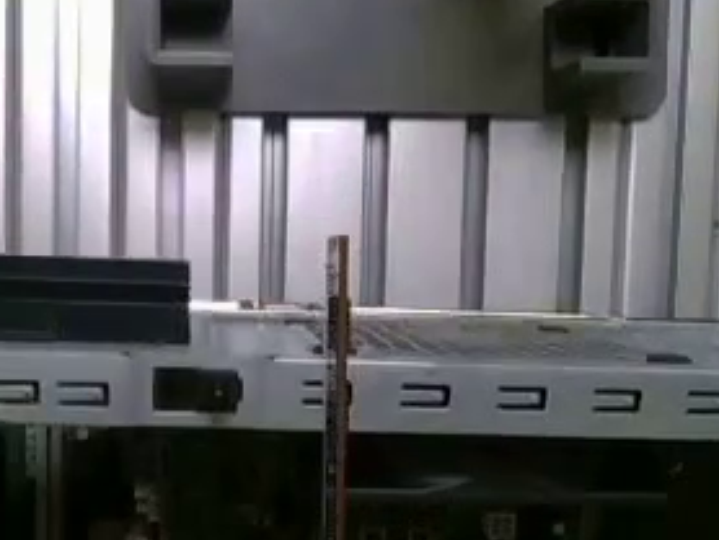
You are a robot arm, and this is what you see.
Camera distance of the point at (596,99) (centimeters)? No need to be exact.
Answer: 40 centimeters
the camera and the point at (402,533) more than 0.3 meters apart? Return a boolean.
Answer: true
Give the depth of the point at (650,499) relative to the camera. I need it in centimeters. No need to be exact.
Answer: 26 centimeters
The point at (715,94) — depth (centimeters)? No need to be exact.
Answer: 42 centimeters
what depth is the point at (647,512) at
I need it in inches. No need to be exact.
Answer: 14 inches
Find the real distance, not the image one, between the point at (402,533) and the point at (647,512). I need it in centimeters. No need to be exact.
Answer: 9 centimeters
